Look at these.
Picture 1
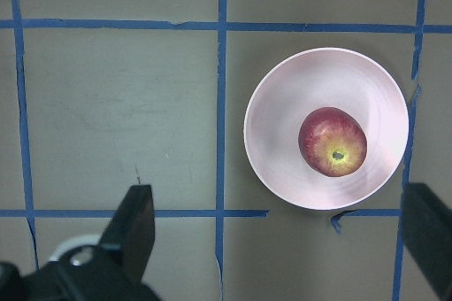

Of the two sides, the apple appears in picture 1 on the right.
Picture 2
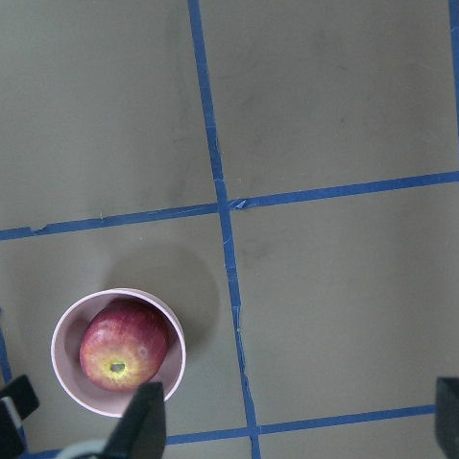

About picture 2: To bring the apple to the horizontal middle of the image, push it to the right.
